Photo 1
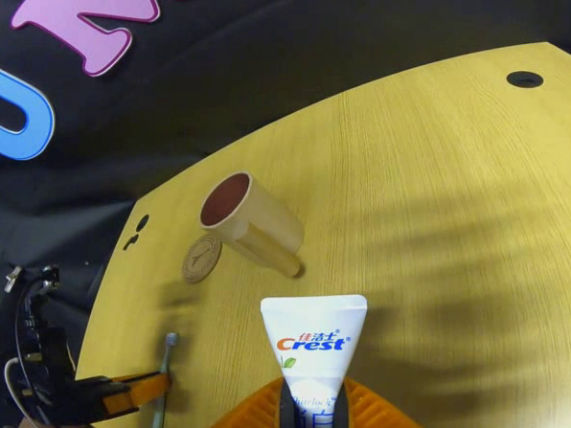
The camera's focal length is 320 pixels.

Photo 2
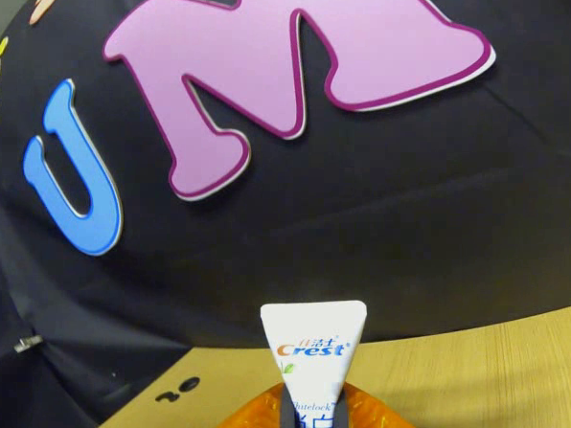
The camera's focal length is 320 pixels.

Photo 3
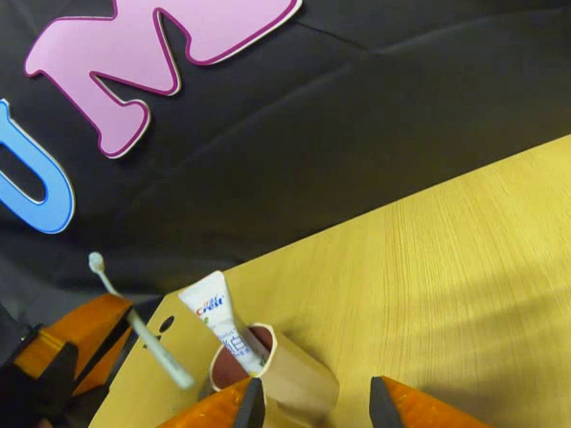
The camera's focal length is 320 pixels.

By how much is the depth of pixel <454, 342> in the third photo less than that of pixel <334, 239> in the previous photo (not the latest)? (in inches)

4.9 in.

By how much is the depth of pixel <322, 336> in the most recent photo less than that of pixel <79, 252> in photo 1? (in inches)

23.1 in.

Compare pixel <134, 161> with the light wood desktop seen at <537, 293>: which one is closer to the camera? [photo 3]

The light wood desktop seen at <537, 293>.

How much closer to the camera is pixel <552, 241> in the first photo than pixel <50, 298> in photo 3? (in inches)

21.0 in.

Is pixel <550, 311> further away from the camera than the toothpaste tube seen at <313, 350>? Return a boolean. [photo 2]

True

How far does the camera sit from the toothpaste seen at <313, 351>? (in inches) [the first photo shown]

4.7 in.

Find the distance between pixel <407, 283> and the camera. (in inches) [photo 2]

12.6 in.

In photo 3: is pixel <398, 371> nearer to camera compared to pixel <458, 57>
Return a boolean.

True

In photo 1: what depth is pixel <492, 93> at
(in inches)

12.4 in.

